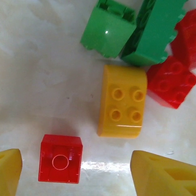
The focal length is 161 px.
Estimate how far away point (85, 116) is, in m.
0.14
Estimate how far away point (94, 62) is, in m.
0.14
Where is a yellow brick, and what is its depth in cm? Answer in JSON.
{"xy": [122, 102], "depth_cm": 12.4}
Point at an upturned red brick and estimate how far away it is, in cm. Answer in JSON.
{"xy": [60, 158], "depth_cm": 12.2}
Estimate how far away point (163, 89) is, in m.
0.12
